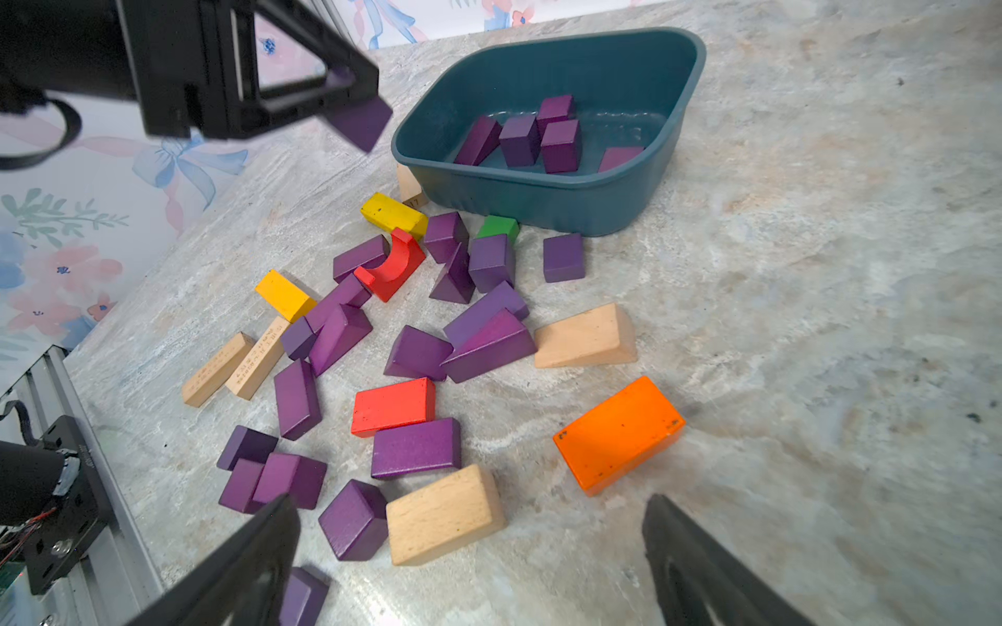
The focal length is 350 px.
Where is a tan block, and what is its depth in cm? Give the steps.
Pixel: (450, 514)
Opposite edges: (389, 539), (497, 492)
Apparent size = √((497 − 389)² + (539 − 492)²) = 118 px
Physical size ≈ 7.2 cm
Distance = focal length × physical size ÷ apparent size = 350 × 7.2 ÷ 118 = 21.4 cm
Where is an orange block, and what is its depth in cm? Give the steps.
Pixel: (634, 424)
Opposite edges: (569, 468), (669, 402)
Apparent size = √((669 − 569)² + (468 − 402)²) = 120 px
Physical size ≈ 6.8 cm
Distance = focal length × physical size ÷ apparent size = 350 × 6.8 ÷ 120 = 19.8 cm
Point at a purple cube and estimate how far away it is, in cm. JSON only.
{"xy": [412, 448], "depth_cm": 25.7}
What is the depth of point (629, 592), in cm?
18.9
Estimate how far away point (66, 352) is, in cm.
57.6
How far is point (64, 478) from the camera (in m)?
0.379
